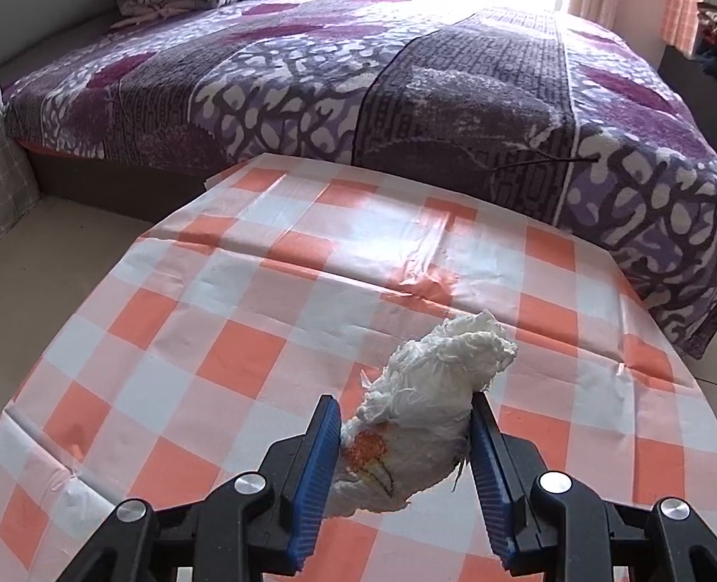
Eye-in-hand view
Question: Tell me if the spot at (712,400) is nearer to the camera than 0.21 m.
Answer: No

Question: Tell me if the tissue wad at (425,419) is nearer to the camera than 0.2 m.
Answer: Yes

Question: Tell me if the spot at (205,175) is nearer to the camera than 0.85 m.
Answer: Yes

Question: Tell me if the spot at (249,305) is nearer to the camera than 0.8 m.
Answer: Yes

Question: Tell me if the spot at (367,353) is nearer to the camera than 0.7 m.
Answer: Yes

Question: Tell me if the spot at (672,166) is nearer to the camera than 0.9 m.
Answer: Yes

